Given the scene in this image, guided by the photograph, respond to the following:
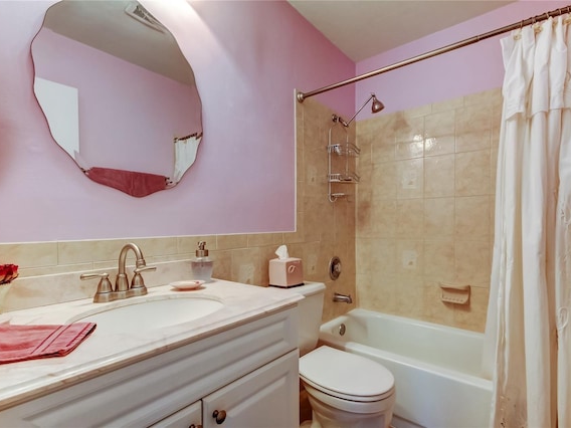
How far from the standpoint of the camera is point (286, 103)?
174 centimetres

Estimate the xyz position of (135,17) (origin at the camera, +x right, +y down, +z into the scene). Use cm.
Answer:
(-57, -74, 111)

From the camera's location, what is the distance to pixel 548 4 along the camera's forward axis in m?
1.64

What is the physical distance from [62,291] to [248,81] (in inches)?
48.0

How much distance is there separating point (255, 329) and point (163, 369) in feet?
0.85

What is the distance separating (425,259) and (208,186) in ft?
5.22

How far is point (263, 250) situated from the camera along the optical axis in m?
1.57

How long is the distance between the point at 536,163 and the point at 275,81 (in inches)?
51.9

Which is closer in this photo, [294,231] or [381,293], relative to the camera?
[294,231]

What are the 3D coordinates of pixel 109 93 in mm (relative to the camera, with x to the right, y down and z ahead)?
(-621, -423, 1037)

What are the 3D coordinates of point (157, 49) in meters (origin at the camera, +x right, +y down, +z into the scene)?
(-0.51, -0.66, 1.18)

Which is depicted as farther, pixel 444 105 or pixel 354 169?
pixel 354 169

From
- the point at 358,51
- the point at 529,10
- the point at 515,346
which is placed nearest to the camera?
the point at 515,346

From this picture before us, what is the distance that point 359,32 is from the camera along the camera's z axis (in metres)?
2.04

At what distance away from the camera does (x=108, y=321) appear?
85cm

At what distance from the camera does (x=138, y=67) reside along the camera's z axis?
3.70ft

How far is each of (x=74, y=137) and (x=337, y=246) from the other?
5.52 ft

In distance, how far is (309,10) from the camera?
184 centimetres

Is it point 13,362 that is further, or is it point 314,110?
point 314,110

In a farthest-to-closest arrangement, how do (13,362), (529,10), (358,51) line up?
1. (358,51)
2. (529,10)
3. (13,362)

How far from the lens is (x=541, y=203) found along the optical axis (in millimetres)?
1149

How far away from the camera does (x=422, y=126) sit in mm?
2061

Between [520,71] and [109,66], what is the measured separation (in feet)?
5.47
